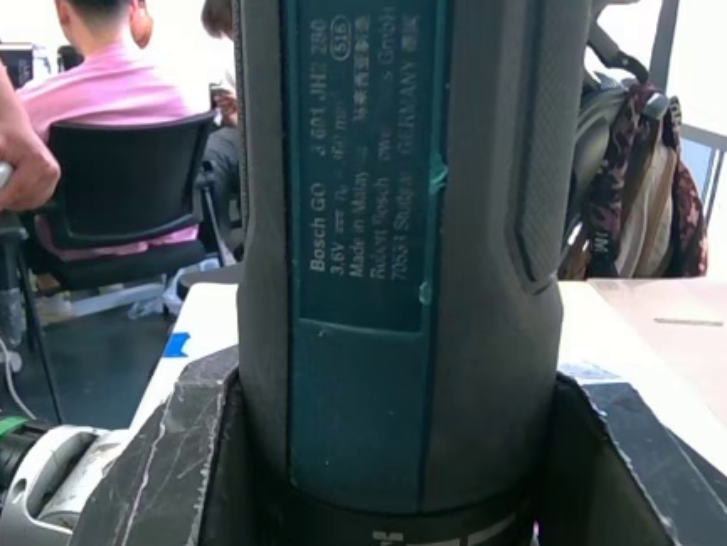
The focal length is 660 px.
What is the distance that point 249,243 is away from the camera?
0.225 feet

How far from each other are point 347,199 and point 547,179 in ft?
0.063

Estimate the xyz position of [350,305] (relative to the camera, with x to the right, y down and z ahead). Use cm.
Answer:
(-0.1, 0.3, 6.4)

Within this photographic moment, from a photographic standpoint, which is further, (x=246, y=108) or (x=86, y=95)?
(x=86, y=95)

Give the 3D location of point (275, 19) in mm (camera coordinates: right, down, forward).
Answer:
(-8, -23, 61)

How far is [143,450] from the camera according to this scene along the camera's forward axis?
0.066 m

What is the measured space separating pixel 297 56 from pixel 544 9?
22 millimetres

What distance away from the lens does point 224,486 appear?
0.065 meters

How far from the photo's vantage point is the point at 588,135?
0.855 metres

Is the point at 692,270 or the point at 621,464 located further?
the point at 692,270

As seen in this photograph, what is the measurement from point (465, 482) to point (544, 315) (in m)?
0.020

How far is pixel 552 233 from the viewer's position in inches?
2.60

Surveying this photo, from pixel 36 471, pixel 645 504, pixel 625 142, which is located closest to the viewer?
pixel 645 504

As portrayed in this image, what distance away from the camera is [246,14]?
0.063 m

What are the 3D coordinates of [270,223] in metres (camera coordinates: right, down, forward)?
(-0.009, -0.005, 0.065)

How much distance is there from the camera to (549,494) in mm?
79

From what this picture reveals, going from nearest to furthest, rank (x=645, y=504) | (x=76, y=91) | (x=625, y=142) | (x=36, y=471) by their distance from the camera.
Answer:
1. (x=645, y=504)
2. (x=36, y=471)
3. (x=625, y=142)
4. (x=76, y=91)

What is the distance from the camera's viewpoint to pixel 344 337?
0.065 m

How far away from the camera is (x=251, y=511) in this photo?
0.077 m

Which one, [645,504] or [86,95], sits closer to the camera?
[645,504]

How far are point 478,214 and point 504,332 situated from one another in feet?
0.041
